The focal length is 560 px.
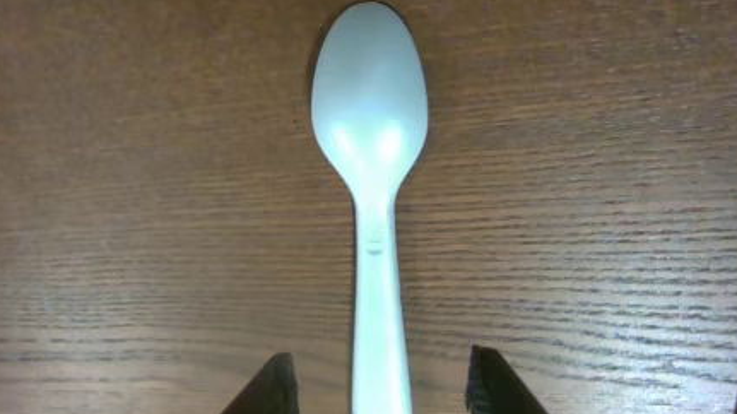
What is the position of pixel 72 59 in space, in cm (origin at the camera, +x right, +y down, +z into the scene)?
(-9.6, -4.8, 17.7)

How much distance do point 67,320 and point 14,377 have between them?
44mm

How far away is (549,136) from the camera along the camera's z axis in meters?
0.159

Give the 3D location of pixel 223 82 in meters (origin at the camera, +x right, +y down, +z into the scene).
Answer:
(-0.045, -0.039, 0.171)

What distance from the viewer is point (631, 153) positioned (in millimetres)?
156

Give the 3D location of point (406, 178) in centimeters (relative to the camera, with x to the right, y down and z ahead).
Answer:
(1.2, -0.9, 17.1)

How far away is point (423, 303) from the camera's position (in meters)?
0.186

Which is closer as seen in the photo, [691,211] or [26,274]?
[691,211]

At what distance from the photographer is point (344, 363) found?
0.201m

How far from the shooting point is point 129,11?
16.8cm

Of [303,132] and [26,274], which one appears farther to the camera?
[26,274]

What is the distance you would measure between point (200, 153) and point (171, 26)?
40mm

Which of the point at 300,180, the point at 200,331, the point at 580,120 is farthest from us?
the point at 200,331

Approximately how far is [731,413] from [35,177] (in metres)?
0.248

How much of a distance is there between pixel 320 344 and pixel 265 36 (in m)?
0.107

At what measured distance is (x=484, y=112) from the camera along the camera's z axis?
0.523 feet

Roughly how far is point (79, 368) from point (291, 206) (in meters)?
0.121

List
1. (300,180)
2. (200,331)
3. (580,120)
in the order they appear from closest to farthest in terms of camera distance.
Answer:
(580,120) < (300,180) < (200,331)

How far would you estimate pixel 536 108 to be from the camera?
0.156 m

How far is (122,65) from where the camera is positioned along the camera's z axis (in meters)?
0.175

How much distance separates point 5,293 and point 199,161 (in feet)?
0.349

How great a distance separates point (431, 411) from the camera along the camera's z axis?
0.661ft
